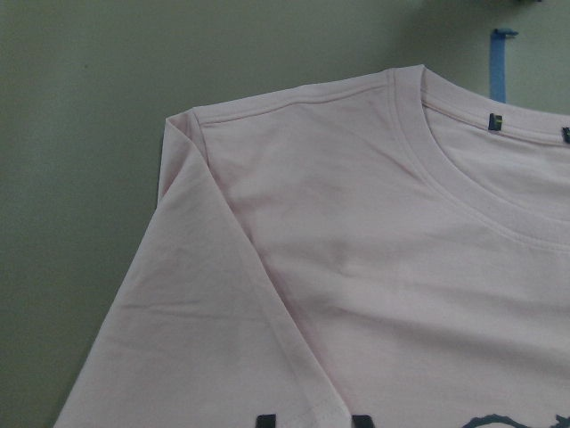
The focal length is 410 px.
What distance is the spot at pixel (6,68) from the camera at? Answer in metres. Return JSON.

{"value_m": 0.286}

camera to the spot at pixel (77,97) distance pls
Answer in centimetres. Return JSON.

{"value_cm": 27.7}

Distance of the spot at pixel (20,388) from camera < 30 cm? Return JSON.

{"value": true}

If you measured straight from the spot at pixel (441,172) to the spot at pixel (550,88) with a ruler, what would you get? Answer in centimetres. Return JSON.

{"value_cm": 10.3}

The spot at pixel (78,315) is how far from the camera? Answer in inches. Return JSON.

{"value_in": 9.0}

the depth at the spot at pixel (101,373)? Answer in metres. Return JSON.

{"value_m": 0.218}

